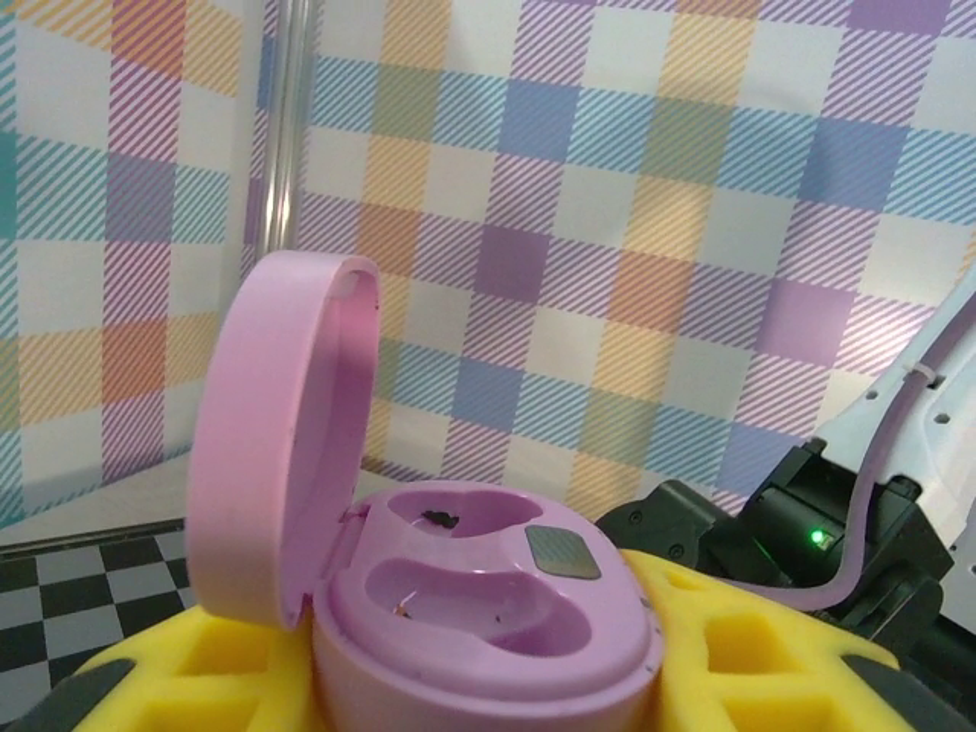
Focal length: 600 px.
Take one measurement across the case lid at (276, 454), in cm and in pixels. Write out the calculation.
True span ≈ 3.7 cm
Edge pixels: (246, 619), (313, 253)
Apparent span = √((313 - 246)² + (619 - 253)²) = 372 px
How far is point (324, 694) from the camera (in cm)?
6.1
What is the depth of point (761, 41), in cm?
64.8
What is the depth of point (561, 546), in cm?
7.9
